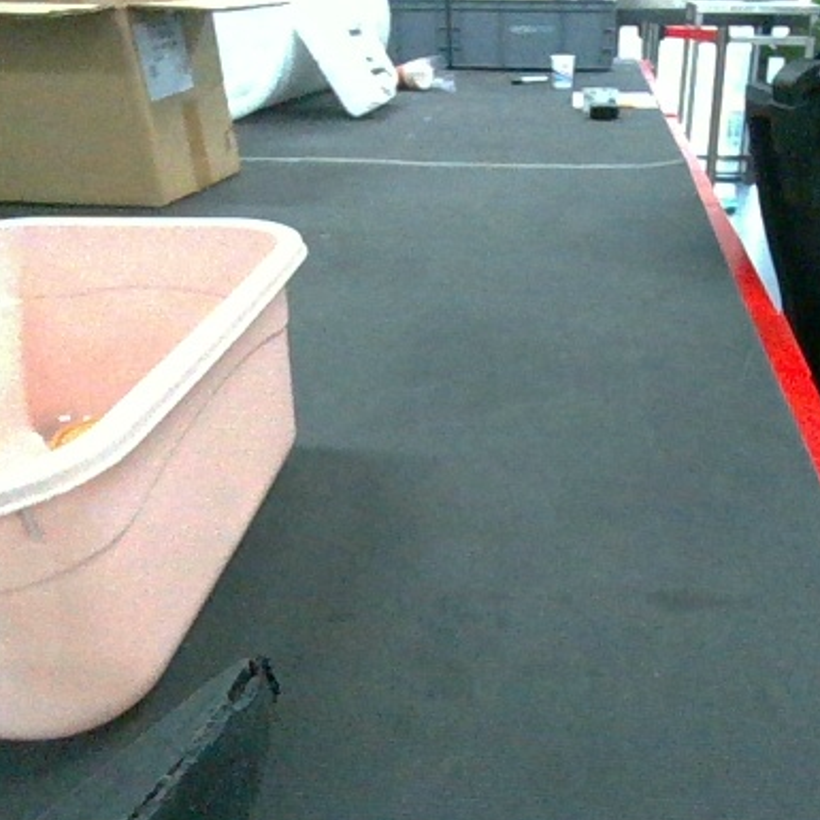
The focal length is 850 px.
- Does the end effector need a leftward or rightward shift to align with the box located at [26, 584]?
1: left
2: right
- 1
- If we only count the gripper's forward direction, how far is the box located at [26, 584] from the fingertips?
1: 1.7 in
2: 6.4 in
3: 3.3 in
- 2
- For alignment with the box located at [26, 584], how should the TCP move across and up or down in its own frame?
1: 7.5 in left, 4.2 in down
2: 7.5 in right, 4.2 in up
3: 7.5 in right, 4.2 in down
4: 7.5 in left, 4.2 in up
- 1
